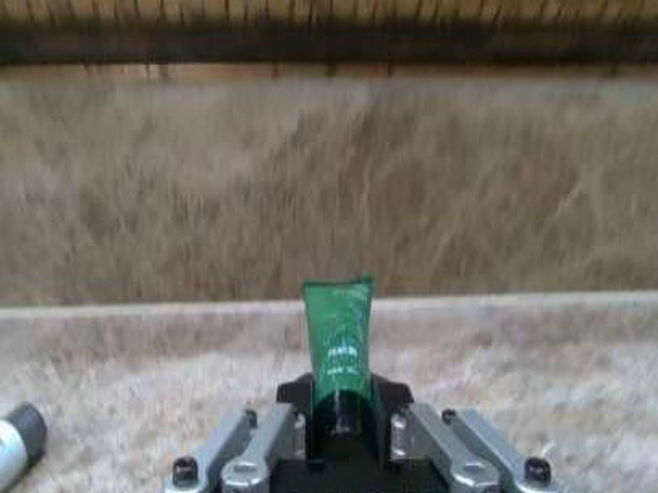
What is the distance between the camera and the spot at 577,8 in cm?
34.0
What is the distance between the camera and the spot at 466,84 in cm?
35.4
What is the distance between the camera and the spot at 329,185 in cm?
36.6
